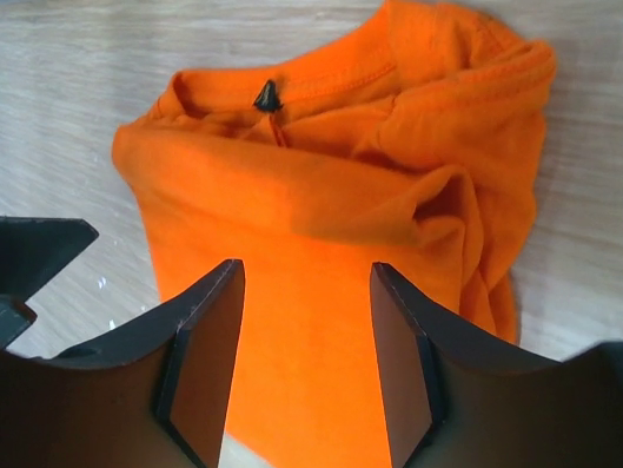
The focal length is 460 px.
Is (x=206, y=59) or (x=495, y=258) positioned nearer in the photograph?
(x=495, y=258)

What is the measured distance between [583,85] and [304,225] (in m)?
0.104

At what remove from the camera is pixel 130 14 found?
30.3cm

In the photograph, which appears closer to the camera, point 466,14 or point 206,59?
point 466,14

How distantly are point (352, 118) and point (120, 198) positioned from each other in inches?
9.76

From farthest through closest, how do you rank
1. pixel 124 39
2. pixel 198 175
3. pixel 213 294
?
pixel 124 39
pixel 198 175
pixel 213 294

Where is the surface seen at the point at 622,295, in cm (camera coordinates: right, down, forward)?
(10.4, 2.1, 15.4)

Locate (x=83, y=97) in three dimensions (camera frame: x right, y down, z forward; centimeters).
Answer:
(-18.7, -11.2, 37.1)

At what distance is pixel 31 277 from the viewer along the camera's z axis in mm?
238

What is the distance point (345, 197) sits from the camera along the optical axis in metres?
0.160

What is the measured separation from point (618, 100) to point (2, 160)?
1.975 ft

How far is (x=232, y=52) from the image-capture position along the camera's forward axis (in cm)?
24.8

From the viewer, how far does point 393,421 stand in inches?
4.23

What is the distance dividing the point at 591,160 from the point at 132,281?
339 mm

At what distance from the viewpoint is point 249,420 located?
25.6cm

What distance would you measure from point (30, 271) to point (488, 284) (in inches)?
8.65

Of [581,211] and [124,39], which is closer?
[581,211]

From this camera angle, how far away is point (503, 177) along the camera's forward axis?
0.150 metres

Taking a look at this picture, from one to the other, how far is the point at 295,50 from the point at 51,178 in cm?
33.8

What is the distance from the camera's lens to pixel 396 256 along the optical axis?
170mm

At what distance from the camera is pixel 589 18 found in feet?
0.466

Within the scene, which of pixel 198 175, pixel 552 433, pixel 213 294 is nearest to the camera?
pixel 552 433

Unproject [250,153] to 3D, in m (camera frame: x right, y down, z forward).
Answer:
(-0.026, -0.034, 0.196)
